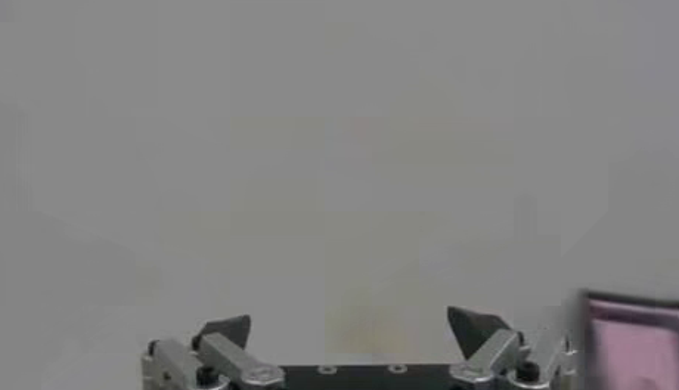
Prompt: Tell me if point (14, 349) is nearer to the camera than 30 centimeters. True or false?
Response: false

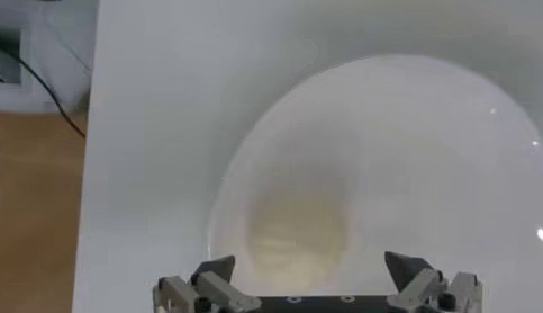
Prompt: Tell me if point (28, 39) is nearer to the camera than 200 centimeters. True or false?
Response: true

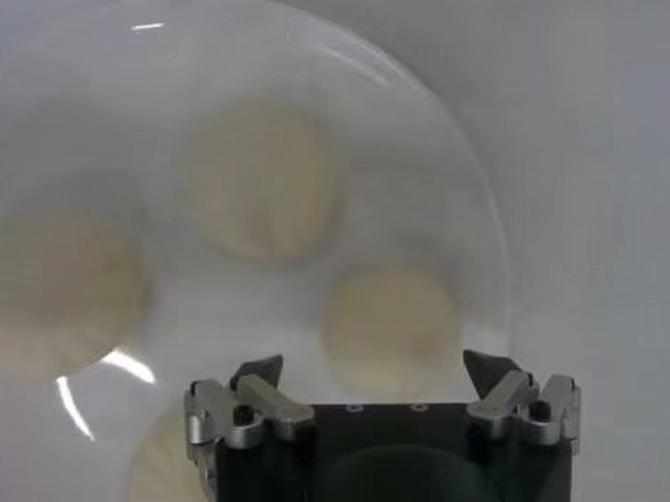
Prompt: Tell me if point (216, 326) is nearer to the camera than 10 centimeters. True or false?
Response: false

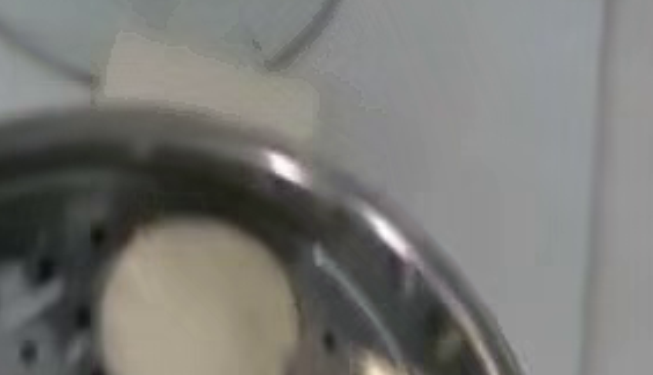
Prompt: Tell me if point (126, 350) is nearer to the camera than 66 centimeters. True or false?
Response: true

